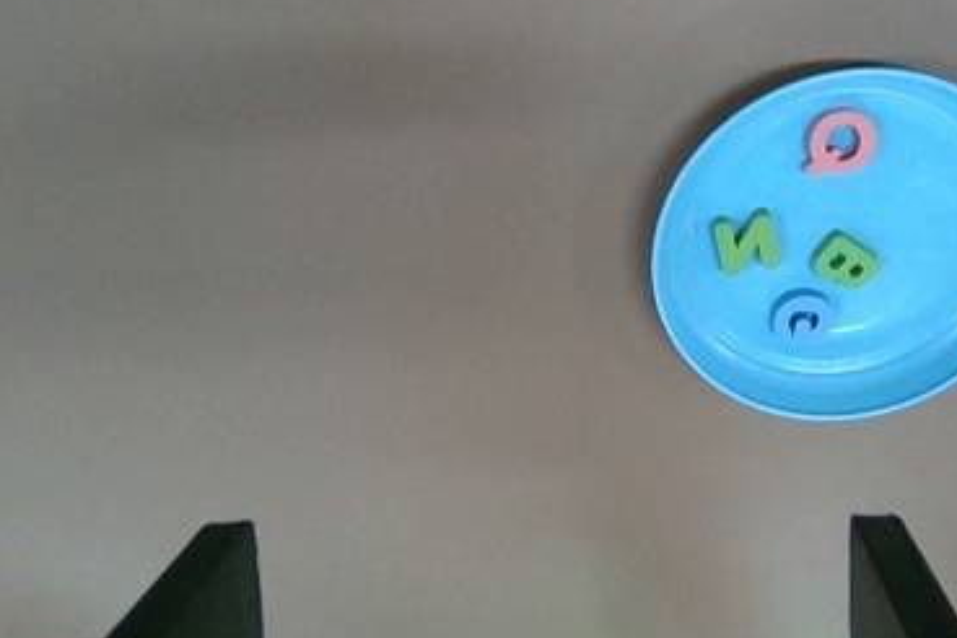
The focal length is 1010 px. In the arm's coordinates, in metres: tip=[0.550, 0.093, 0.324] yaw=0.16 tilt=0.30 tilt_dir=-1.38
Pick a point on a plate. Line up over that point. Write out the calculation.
Plate: at (953, 229)
Going straight down, the gripper lands at: (582, 10)
Error right in the image: about 0.188 m
Error up in the image: about -0.117 m
Image right, in the arm's axes = (cos(yaw), sin(yaw)) = (cos(0.16), sin(0.16)) = (0.987, 0.159)
Image up, in the arm's axes = (-sin(yaw), cos(yaw)) = (-0.159, 0.987)
Move = error right * image right + error up * image up = 0.188 * (0.987, 0.159) + (-0.117) * (-0.159, 0.987) = (0.204, -0.086) m
Target = tip + move = (0.550, 0.093) + (0.204, -0.086) = (0.754, 0.007) m
Length of the move = sqrt(0.204^2 + (-0.086)^2) = 0.221 m
Lined up before moving (within 0.02 m)? 0.221 >= 0.02, so no
